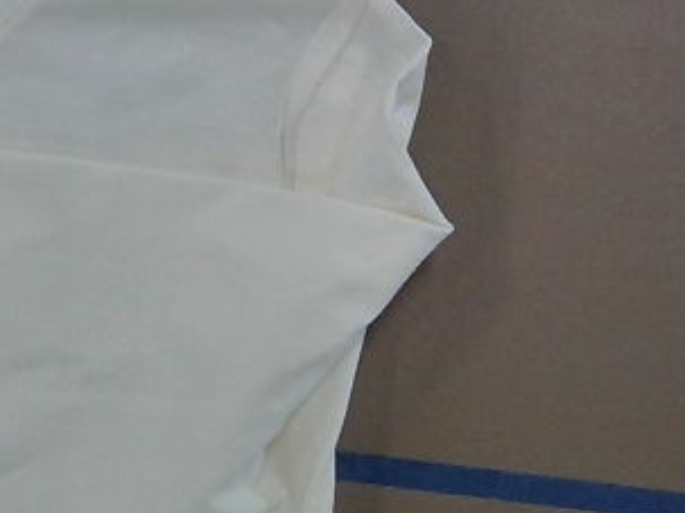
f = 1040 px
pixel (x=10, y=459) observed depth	35.4 cm
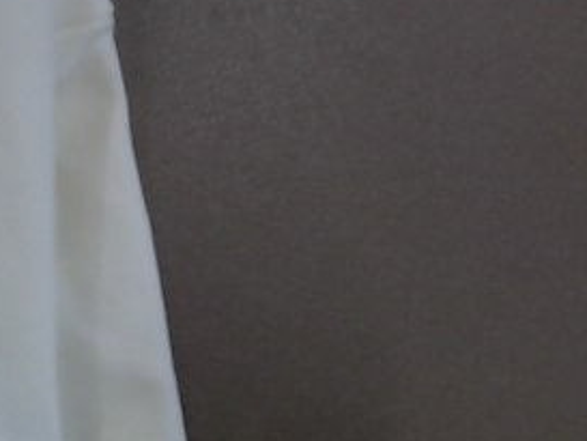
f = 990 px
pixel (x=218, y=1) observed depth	18.4 cm
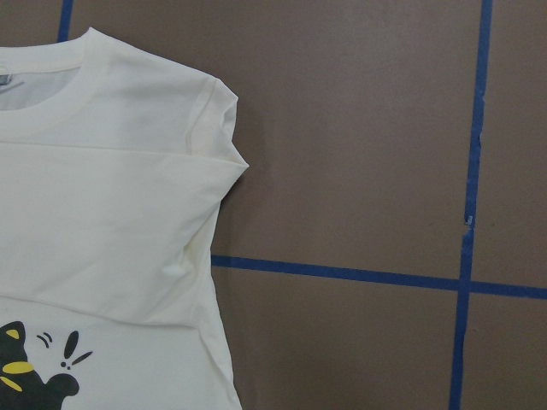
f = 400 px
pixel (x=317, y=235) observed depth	35.5 cm
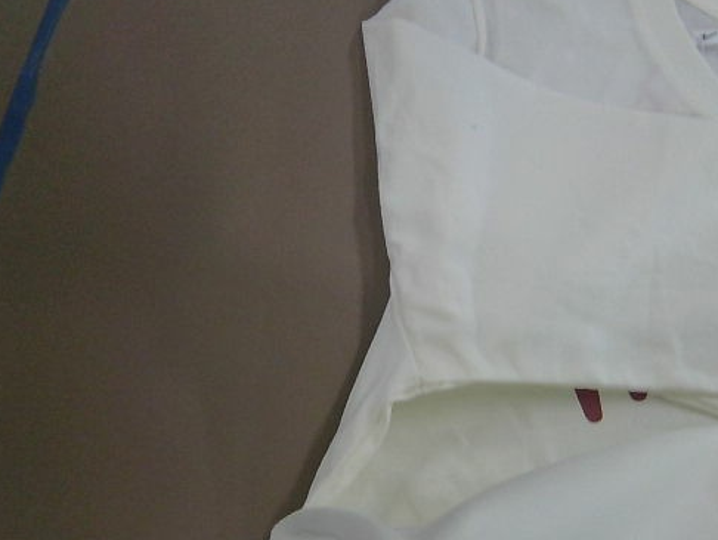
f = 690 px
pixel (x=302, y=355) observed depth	33.1 cm
